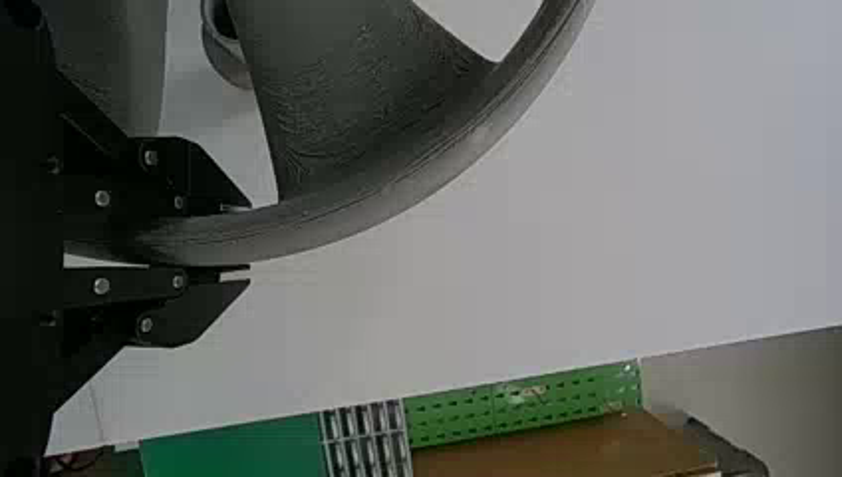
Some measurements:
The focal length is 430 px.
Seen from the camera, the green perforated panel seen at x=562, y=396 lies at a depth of 133.6 cm.
